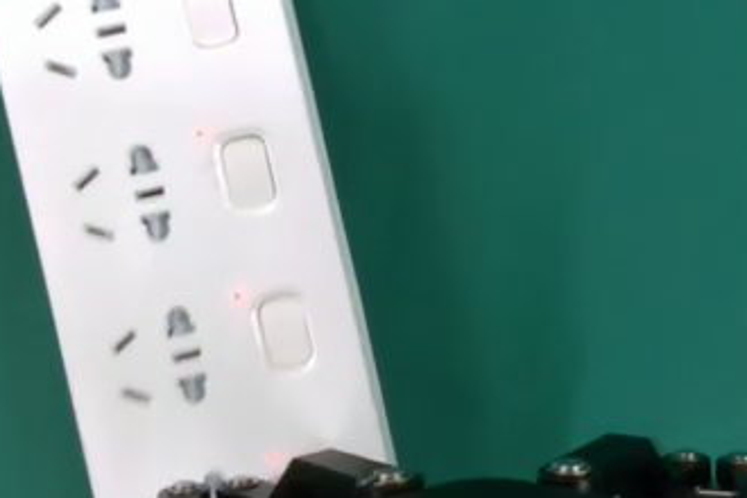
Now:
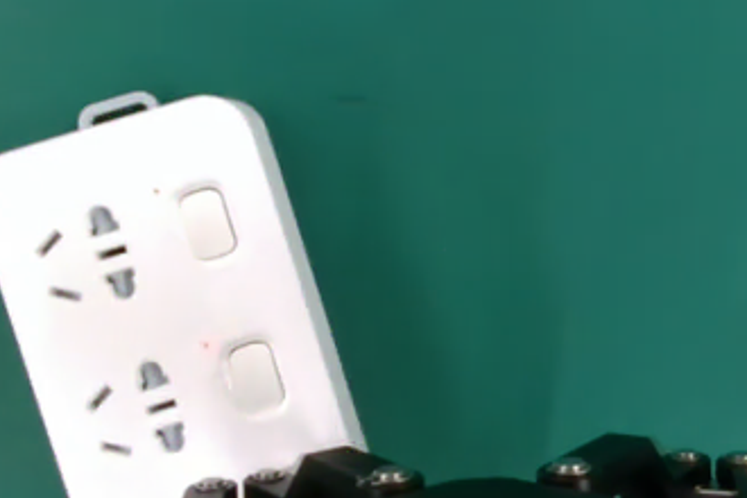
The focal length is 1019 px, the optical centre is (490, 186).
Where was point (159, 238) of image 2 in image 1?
[161, 22]
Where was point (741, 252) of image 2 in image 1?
out of view
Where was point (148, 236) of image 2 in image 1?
[149, 19]
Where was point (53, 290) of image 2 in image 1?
[48, 64]
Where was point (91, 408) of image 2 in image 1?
[77, 188]
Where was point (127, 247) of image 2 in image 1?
[127, 27]
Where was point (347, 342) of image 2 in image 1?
[342, 163]
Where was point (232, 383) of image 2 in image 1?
[222, 175]
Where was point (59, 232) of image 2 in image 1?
[60, 4]
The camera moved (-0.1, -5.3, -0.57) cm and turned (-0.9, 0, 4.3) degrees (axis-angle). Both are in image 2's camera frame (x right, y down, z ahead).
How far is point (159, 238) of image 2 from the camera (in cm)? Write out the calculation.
Match in image 1: (161, 22)
Lens distortion: small
Without the rotation = (161, 22) rotated by (0.9, 0, -4.3) degrees = (148, 31)
Parallax in y = 31 - 238 = -207 px
Pixels from centre = 31 - 186 = -155 px
Depth = (focal length * move down - pixels from centre * move ahead) / parallax = (1019 * (-5.3) - (-155) * (-0.57)) / (-207) = (-5400.7 - 88.35) / (-207) = -5489.05 / (-207) = 26.5 cm
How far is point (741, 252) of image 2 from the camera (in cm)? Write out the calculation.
Match in image 1: out of view, so can't triangulate
Depth by eye ~ 29.9 cm
